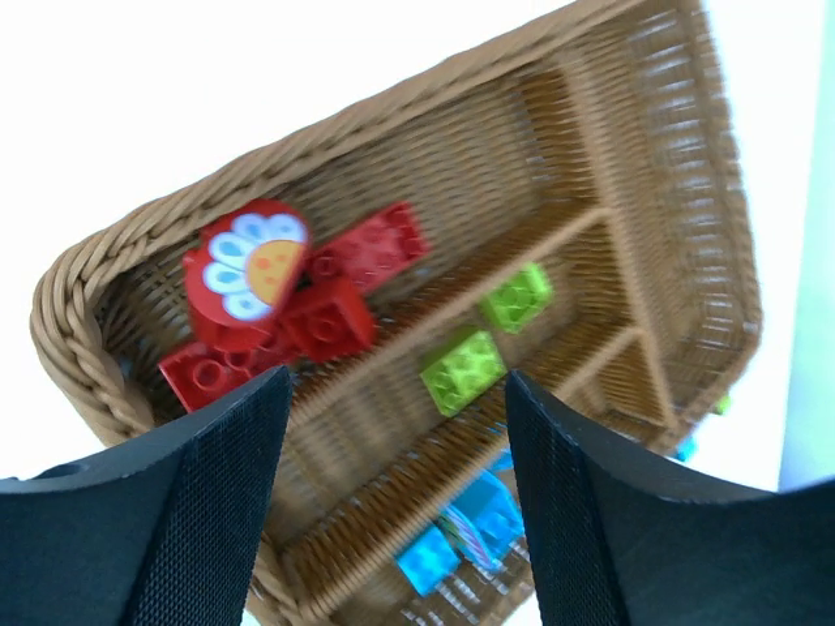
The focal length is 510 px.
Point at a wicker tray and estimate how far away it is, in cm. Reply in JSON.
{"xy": [569, 146], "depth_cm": 28.8}
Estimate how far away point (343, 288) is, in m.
0.23
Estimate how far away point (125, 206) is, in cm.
22.7
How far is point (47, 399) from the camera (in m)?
0.23
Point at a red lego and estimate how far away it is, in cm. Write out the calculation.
Location: (386, 244)
Edge pixels: (352, 228), (384, 280)
Span in pixels = sqrt((384 - 352)**2 + (280 - 228)**2) = 61 px
Physical span ~ 3.2 cm
Depth = focal length * physical span / span in pixels = 510 * 3.2 / 61 = 26.8 cm
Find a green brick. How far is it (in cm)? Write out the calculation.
Location: (526, 294)
Edge pixels: (493, 322), (546, 276)
Span in pixels = sqrt((546 - 493)**2 + (322 - 276)**2) = 70 px
Physical span ~ 4.5 cm
Depth = focal length * physical span / span in pixels = 510 * 4.5 / 70 = 32.8 cm
